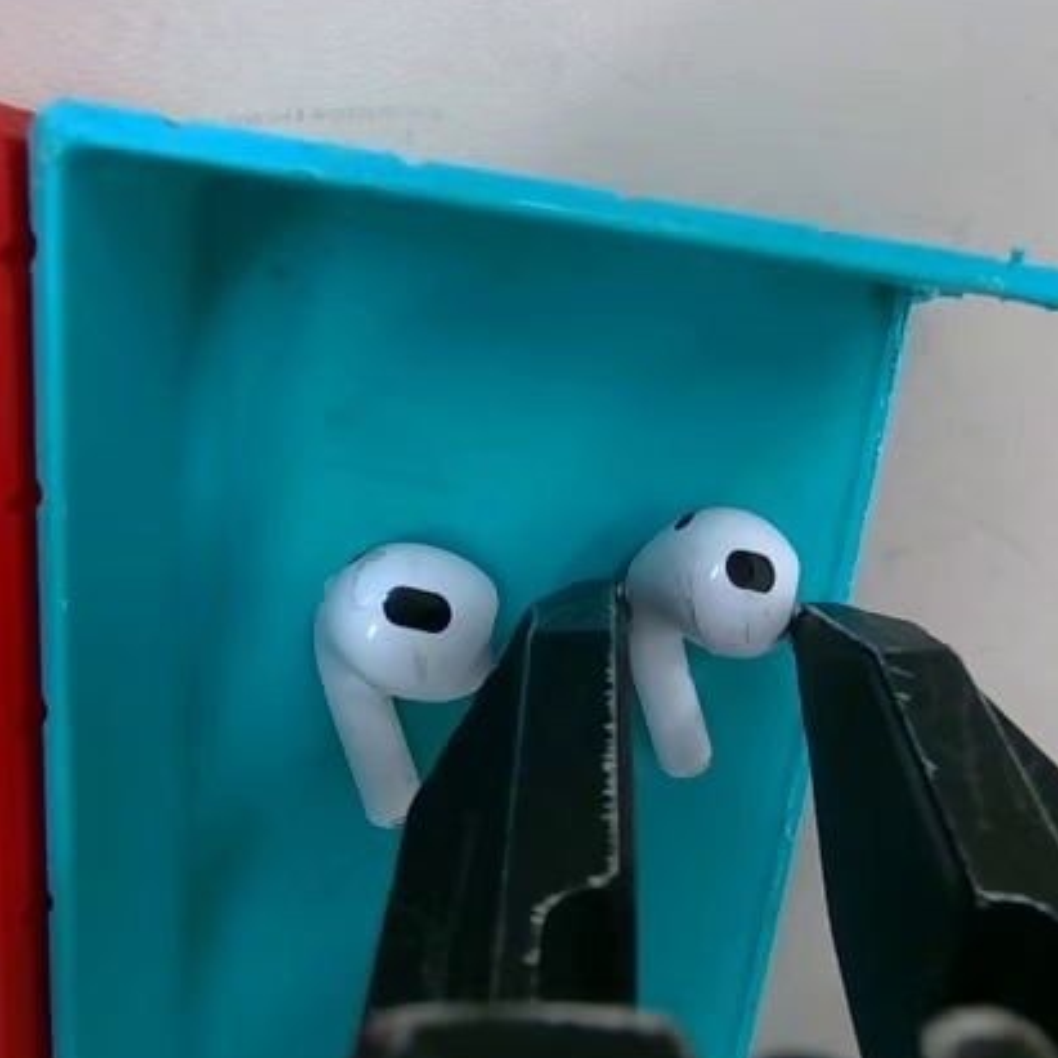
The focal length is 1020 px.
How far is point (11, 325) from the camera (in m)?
0.08
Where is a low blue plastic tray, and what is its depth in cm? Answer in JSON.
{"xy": [312, 353], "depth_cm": 9.8}
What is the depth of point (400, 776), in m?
0.11
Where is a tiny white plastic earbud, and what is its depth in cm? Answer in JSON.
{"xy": [714, 580], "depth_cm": 9.5}
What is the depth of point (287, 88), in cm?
10.0
